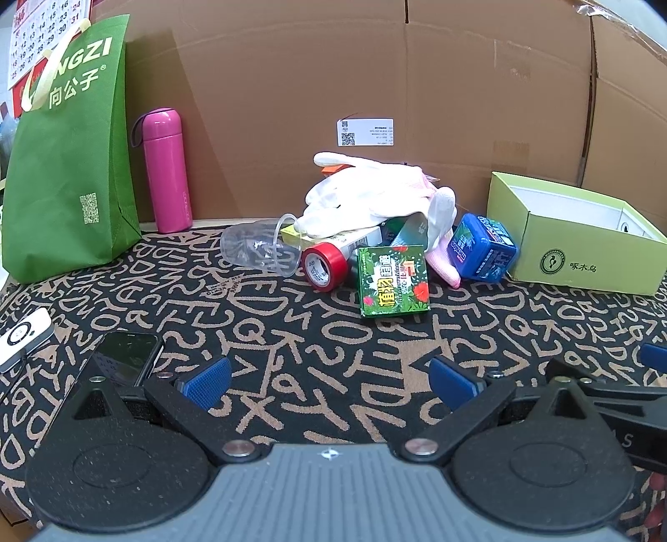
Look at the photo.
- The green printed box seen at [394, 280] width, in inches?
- approx. 2.3 inches
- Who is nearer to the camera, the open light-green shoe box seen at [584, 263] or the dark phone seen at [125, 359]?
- the dark phone
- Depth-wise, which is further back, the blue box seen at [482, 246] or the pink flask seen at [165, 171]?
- the pink flask
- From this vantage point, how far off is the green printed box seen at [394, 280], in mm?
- approx. 249 millimetres
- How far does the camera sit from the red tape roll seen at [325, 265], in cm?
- approx. 26.9 centimetres
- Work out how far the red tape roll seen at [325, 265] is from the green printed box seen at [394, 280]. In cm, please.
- approx. 6.3 centimetres
